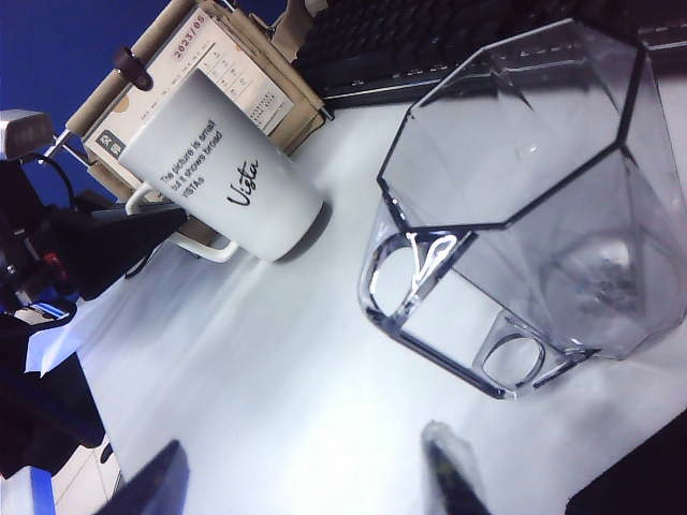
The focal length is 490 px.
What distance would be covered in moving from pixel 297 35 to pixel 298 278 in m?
0.36

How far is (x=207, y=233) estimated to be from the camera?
0.48 metres

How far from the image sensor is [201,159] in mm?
297

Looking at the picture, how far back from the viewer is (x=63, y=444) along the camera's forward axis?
1162 mm

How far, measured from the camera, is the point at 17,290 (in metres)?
0.29

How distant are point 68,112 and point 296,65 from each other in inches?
12.41

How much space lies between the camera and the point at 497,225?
0.12m

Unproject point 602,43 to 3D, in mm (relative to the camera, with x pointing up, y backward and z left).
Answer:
(61, -142, -73)

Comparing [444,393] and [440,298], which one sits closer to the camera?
[444,393]

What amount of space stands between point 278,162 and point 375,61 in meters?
0.12

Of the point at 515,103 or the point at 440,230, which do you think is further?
the point at 515,103

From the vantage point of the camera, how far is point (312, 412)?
0.891 ft

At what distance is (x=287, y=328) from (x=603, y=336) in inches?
8.09

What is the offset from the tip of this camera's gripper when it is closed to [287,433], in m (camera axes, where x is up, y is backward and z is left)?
(-0.063, -0.180, 0.026)

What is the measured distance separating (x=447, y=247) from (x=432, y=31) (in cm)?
25.4

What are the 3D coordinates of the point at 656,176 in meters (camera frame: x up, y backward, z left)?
(0.021, -0.130, -0.081)

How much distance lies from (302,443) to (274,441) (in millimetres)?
23

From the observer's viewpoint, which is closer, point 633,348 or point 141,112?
point 633,348

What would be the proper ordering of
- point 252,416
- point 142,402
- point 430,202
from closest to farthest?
1. point 430,202
2. point 252,416
3. point 142,402

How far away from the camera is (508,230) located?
0.397 feet

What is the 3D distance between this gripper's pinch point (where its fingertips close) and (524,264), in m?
0.08

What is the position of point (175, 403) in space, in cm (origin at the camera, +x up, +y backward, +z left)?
(-11.1, -36.6, 13.0)

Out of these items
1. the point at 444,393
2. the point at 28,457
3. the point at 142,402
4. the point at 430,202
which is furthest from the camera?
the point at 28,457

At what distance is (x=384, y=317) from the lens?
0.14m

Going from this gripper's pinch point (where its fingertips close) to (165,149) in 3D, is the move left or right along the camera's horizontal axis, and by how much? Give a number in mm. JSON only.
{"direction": "left", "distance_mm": 99}

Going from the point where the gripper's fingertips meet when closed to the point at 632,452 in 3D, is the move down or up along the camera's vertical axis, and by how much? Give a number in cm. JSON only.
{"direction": "down", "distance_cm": 3.0}

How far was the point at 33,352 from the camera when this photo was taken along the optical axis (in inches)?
21.83
